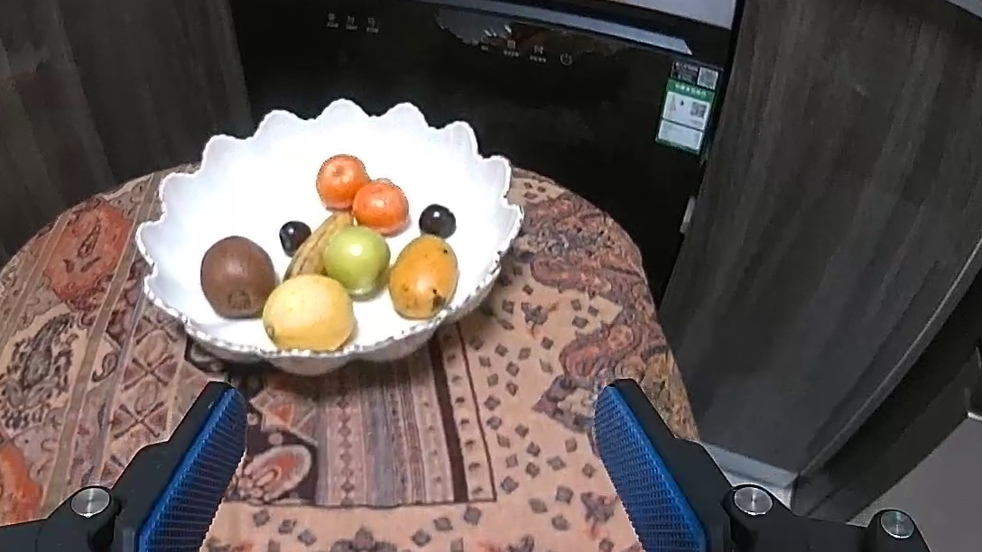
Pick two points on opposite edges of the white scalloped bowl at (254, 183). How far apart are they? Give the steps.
Actual span ≈ 27.1 cm
Edges: (149, 273), (506, 199)
Span in the image = √((506 - 149)² + (273 - 199)²) = 365 px
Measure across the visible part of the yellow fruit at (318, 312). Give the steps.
Actual span ≈ 5.8 cm
Edges: (262, 312), (353, 312)
Span in the image = 353 - 262 = 91 px
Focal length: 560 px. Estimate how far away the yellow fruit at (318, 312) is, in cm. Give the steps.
Depth = focal length × actual span / span in the image = 560 × 5.8 / 91 = 35.7 cm
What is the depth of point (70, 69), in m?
0.536
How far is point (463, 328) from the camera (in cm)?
39.2
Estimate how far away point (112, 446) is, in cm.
31.9
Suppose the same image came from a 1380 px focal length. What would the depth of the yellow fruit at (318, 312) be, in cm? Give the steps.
Depth = focal length × actual span / span in the image = 1380 × 5.8 / 91 = 88.0 cm
